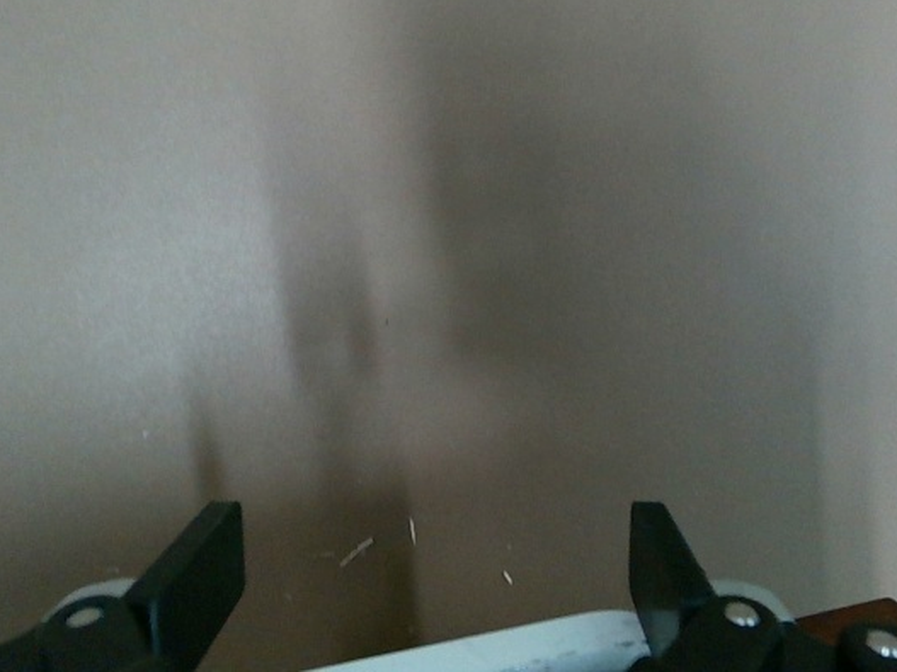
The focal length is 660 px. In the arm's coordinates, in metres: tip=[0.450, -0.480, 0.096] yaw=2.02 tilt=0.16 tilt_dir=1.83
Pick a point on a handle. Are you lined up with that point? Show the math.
Handle: at (508, 647)
Where the gripper would land: (413, 395)
Gap right in the picture ≈ 0.011 m
Gap up in the picture ≈ -0.012 m
Picture right, in the arm's axes = (cos(yaw), sin(yaw)) = (cos(2.02), sin(2.02)) = (-0.434, 0.901)
Picture up, in the arm's axes = (-sin(yaw), cos(yaw)) = (-0.901, -0.434)
Move = gap right · picture right + gap up · picture up = 0.011 · (-0.434, 0.901) + (-0.012) · (-0.901, -0.434) = (0.006, 0.015) m
New position = tip + move = (0.450, -0.480) + (0.006, 0.015) = (0.456, -0.465) m
Distance to move = √(0.006² + 0.015²) = 0.016 m
Lined up (within 0.02 m)? 0.016 < 0.02, so yes
